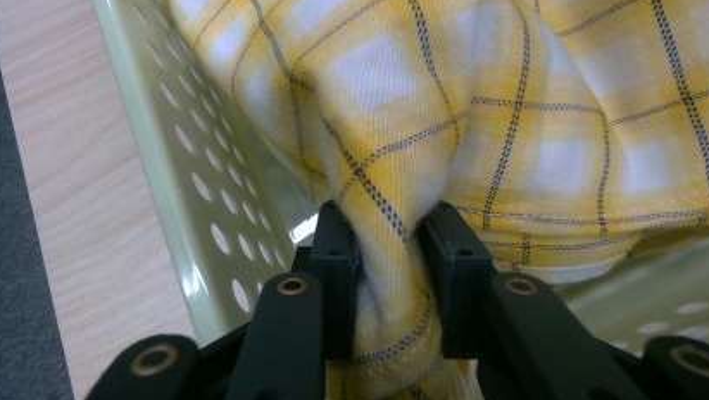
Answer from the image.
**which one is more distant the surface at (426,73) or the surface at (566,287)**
The more distant is the surface at (566,287).

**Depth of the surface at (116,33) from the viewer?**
Close to 95 millimeters.

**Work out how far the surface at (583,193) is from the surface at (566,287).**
About 55 millimeters apart.

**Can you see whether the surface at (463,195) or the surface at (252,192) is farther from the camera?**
The surface at (252,192) lies farther out.

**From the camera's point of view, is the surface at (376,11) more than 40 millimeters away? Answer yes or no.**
Yes

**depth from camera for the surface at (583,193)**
Its depth is about 97 millimeters.

